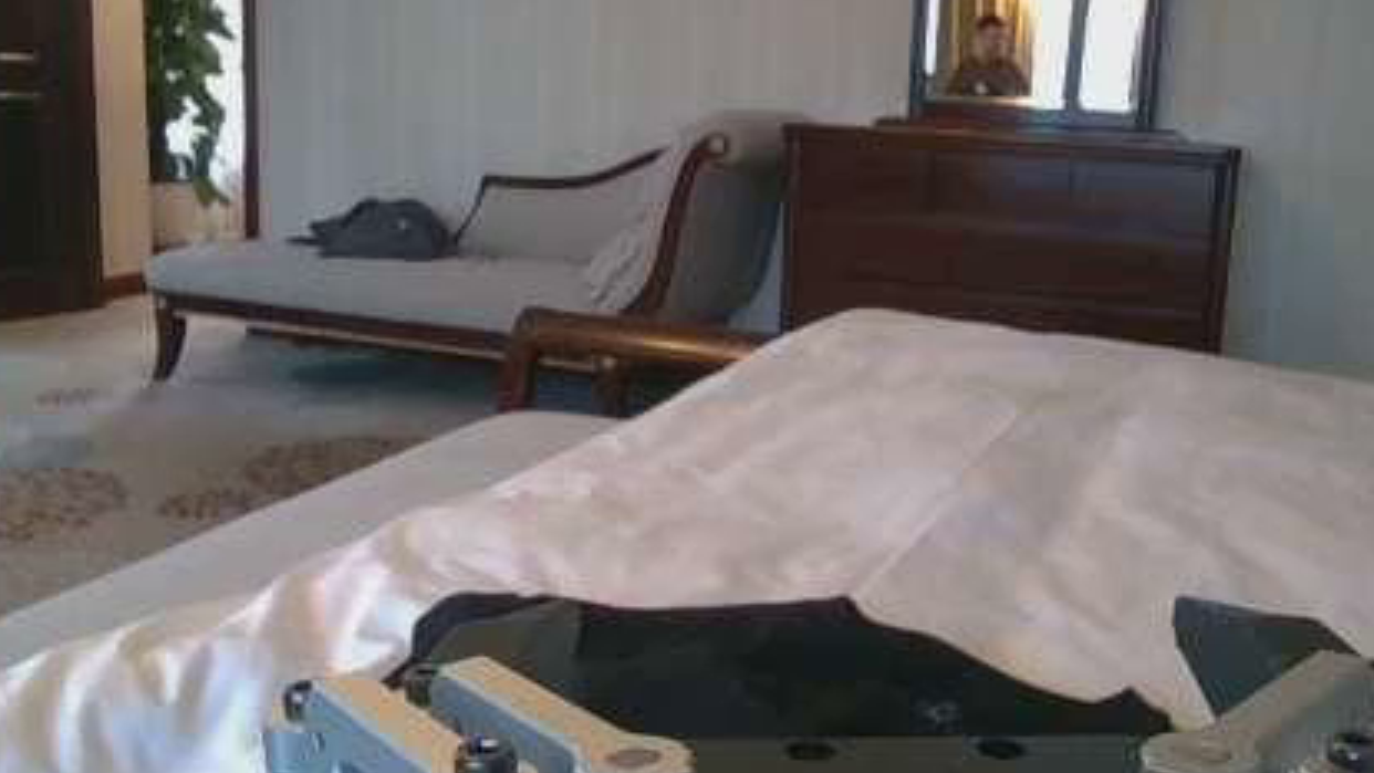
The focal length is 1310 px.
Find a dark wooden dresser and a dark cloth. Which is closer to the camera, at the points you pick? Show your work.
Dark wooden dresser: pixel (1093, 233), depth ~ 311.6 cm
Dark cloth: pixel (386, 227), depth ~ 385.6 cm
Depths: 311.6 < 385.6
Closer to the camera: dark wooden dresser
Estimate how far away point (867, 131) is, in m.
3.25
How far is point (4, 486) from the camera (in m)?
2.75
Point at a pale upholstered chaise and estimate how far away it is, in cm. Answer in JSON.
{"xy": [658, 233], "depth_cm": 319.9}
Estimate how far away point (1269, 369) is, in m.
1.69
